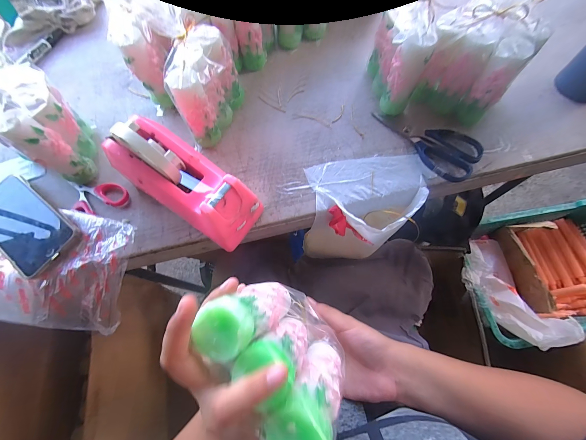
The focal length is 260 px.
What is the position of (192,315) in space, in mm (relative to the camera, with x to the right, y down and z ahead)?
(-64, 61, 165)

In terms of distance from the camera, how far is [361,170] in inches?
14.78

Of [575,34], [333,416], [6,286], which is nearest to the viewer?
[333,416]

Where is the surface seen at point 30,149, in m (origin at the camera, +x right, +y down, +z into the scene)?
(-0.313, -0.084, 0.307)

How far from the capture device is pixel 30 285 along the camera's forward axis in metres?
0.325

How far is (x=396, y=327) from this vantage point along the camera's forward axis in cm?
45.9

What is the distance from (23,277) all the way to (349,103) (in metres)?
0.513

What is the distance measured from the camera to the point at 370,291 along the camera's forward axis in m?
0.475

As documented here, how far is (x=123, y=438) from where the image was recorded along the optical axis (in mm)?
467

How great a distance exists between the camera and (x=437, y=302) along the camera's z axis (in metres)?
0.891

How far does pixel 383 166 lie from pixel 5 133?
456 mm

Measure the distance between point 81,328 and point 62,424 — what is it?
41.1cm

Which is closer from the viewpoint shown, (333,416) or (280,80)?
(333,416)

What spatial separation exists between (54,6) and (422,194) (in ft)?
2.442

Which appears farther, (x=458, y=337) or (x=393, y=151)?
(x=458, y=337)

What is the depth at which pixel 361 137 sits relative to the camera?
0.392 meters

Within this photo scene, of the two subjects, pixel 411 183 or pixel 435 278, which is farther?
pixel 435 278

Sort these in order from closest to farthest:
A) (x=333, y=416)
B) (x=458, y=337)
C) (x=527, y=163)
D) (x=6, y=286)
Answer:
(x=333, y=416)
(x=6, y=286)
(x=527, y=163)
(x=458, y=337)

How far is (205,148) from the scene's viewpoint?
397mm

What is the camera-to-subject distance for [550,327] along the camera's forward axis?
0.672m

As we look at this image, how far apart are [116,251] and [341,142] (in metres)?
0.342

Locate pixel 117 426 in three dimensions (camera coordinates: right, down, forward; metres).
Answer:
(-0.317, 0.374, 0.466)

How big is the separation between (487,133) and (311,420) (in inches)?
17.60
